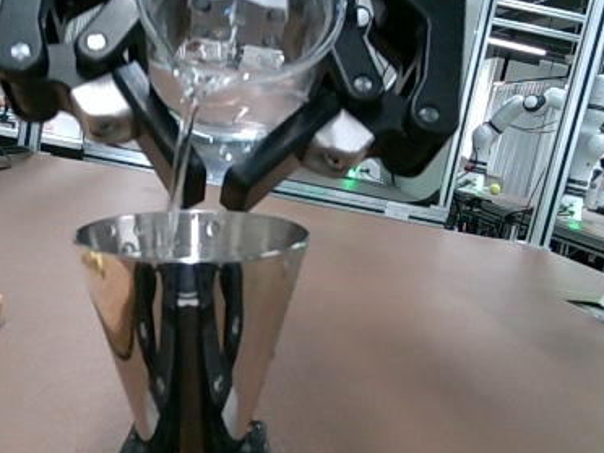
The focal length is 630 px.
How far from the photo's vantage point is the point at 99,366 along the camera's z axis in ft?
1.186

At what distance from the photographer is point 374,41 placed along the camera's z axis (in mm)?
247

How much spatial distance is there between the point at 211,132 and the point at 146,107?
22 millimetres

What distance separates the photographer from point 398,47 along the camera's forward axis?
0.242 meters

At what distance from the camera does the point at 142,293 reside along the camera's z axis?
10.4cm

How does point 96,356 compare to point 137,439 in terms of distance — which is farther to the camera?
point 96,356

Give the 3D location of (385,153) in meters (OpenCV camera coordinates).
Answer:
(0.029, -0.026, 0.225)

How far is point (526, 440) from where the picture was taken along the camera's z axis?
39.7 centimetres

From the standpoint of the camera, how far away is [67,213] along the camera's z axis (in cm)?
78.0

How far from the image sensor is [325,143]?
206 mm

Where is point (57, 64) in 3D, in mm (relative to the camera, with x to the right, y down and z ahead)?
(-80, -53, 197)

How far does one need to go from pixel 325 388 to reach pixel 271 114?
0.248m

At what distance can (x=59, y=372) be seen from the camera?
340 mm

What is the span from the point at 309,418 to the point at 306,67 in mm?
232

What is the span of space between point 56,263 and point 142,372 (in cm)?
47.5

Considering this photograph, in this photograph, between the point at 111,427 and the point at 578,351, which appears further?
the point at 578,351

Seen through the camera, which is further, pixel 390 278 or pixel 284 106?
pixel 390 278

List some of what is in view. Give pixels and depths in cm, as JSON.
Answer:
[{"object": "metal cup", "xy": [187, 328], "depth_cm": 10.6}]
